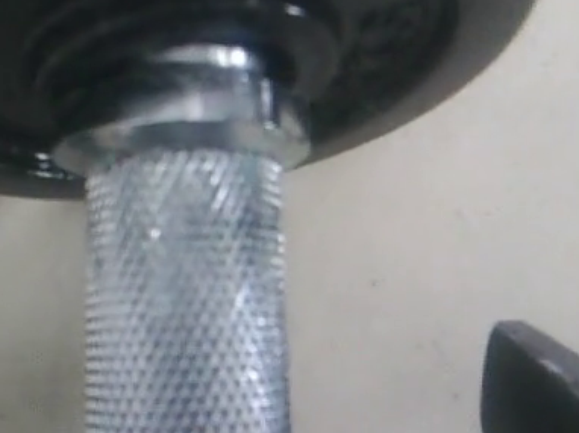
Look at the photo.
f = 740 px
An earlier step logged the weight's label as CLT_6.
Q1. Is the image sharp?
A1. No, it is somewhat soft and blurry.

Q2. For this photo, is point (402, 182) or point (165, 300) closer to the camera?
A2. point (165, 300)

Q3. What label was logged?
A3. The logged label was CLT_6.

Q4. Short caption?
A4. Close-up of a knurled metal handle

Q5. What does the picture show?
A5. A close-up of a shiny, textured metal bar joined to a glossy black weight, over a pale surface, with a dark shape at the lower right edge.

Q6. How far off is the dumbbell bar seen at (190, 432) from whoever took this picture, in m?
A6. 0.078 m

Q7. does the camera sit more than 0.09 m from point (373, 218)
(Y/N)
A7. Y

